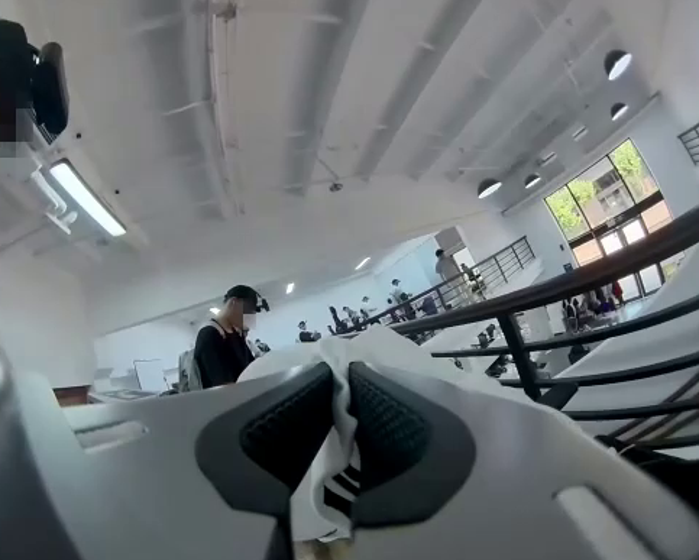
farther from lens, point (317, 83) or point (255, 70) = point (317, 83)
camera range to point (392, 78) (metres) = 2.3
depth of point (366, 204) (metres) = 4.3
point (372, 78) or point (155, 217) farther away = point (155, 217)
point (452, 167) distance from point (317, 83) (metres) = 4.0
